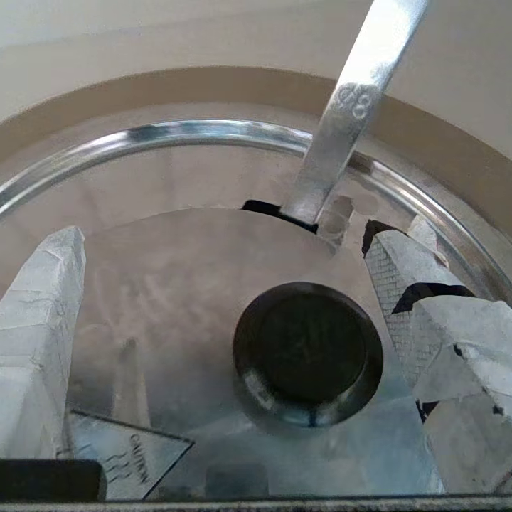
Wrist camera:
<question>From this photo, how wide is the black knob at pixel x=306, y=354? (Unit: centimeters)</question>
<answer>roughly 4.8 cm</answer>
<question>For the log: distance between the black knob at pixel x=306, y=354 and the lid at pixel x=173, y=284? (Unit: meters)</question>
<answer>roughly 0.058 m</answer>
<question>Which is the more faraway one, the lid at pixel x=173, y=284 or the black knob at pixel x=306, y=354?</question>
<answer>the lid</answer>
